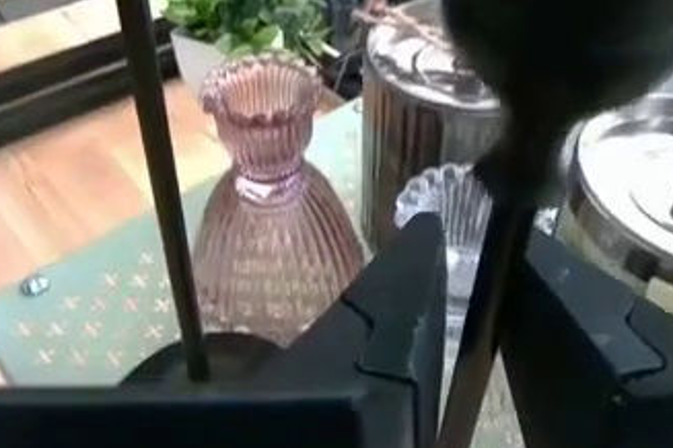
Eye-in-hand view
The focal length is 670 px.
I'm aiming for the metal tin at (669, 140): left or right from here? right
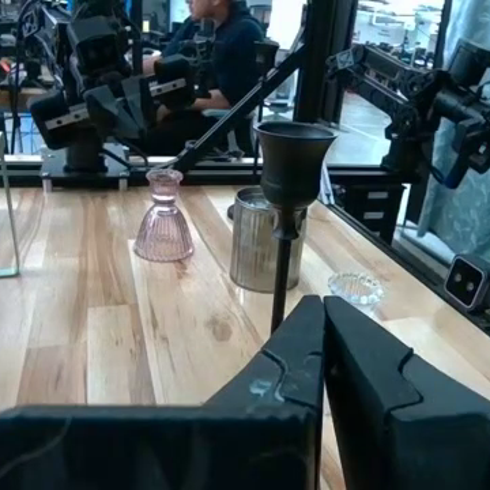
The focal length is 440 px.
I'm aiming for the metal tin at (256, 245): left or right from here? left
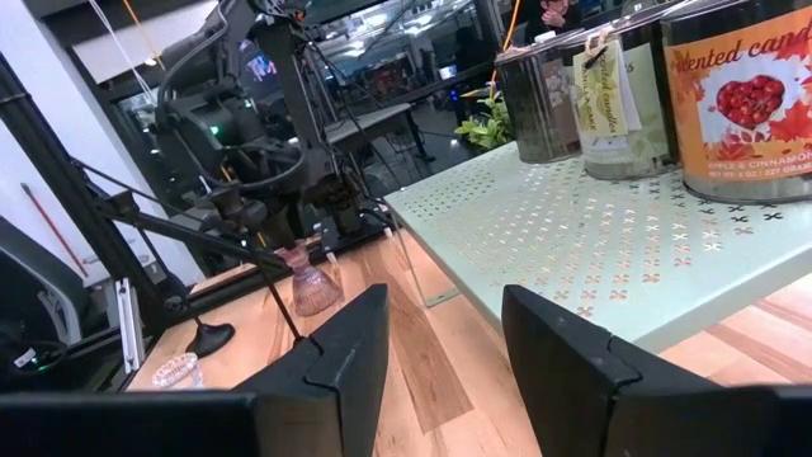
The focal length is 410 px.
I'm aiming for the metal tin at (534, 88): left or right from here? right
